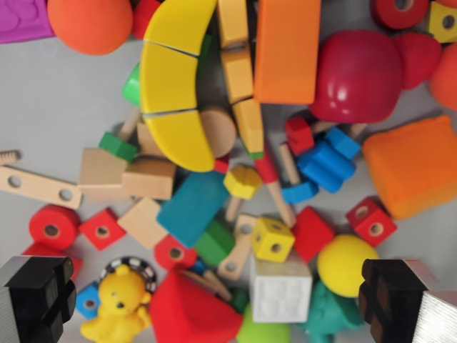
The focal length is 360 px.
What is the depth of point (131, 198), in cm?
37.3
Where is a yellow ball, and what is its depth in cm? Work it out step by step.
Location: (340, 260)
Edges: (330, 289), (358, 238)
Size in pixels = sqrt((358 - 330)**2 + (289 - 238)**2) = 58 px
Actual size ~ 5.8 cm
Depth = focal length * actual size / size in pixels = 360 * 5.8 / 58 = 36.0 cm
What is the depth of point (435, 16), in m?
0.33
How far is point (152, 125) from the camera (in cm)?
27.3
